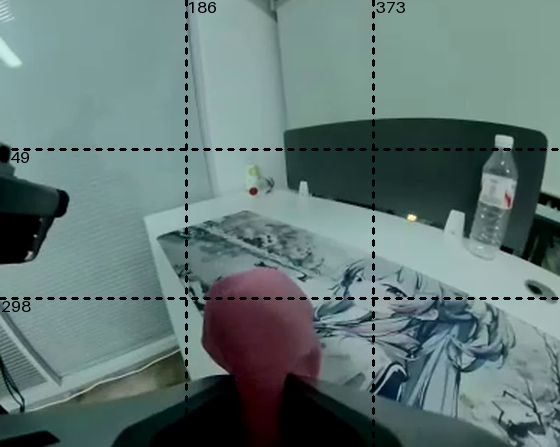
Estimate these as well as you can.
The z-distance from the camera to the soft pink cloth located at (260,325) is 10.0 cm.
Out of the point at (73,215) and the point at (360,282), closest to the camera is the point at (360,282).
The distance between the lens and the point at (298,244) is 44.2 cm.
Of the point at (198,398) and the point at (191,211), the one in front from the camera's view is the point at (198,398).
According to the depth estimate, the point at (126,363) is 85.8 cm from the camera.
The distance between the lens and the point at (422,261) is 34.9 cm.
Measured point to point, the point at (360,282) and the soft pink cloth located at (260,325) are 24.3 cm apart.
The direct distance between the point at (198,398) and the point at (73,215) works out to 104.9 cm.
